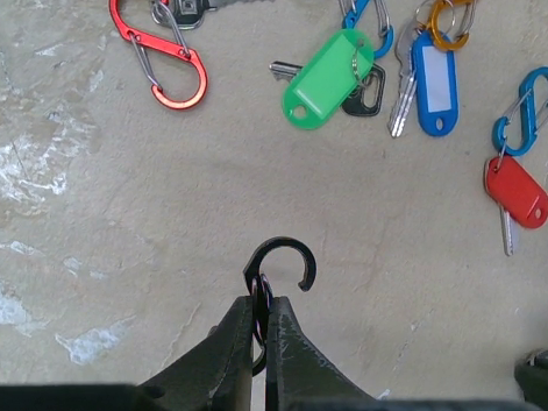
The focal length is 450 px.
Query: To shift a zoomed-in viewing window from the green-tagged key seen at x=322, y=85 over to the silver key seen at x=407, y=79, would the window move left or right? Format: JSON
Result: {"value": "right"}
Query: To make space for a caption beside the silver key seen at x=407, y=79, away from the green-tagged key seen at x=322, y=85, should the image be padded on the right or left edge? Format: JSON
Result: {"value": "right"}
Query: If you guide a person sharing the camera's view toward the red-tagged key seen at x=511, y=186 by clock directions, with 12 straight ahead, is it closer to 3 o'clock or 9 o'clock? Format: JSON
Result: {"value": "3 o'clock"}
